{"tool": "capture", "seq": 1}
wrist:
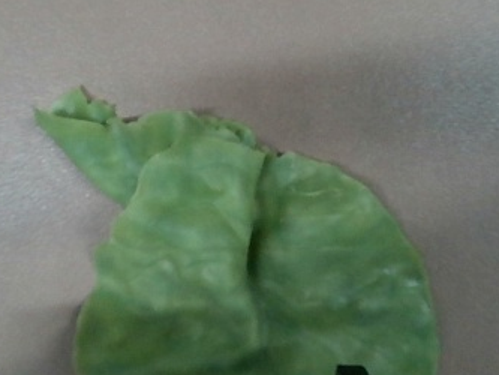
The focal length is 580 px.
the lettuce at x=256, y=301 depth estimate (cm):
17.9
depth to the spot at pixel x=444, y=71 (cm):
18.4
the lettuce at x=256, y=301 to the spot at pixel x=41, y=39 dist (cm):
10.6
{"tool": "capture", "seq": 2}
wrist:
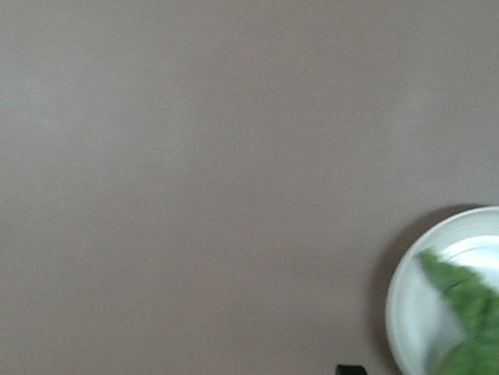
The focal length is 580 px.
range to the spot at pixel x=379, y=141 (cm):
57.1
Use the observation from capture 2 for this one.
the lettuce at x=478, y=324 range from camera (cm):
55.6
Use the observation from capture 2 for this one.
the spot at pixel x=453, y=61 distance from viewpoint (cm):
57.4
